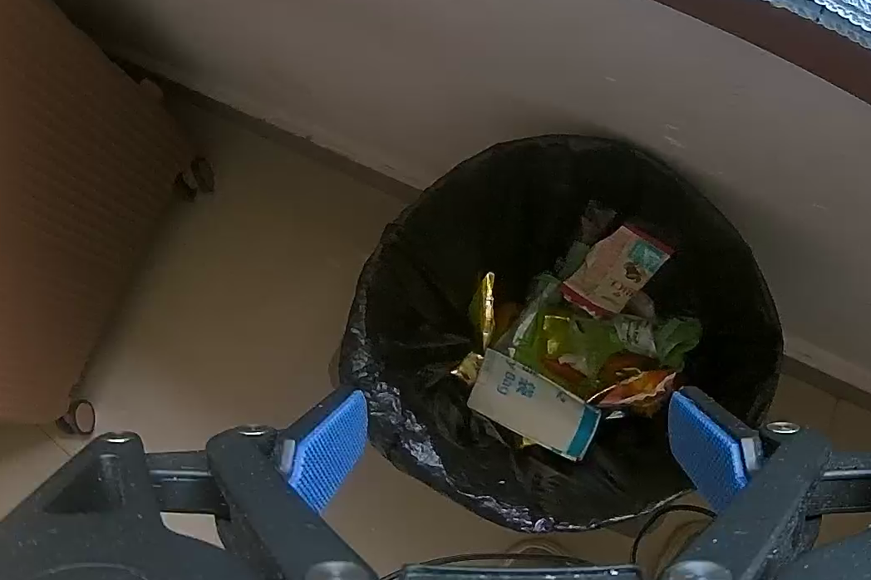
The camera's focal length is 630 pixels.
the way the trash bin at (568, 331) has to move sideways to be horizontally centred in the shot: left.
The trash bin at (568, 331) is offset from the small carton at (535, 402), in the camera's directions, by 3.0 centimetres to the right, 6.2 centimetres up and 1.8 centimetres forward.
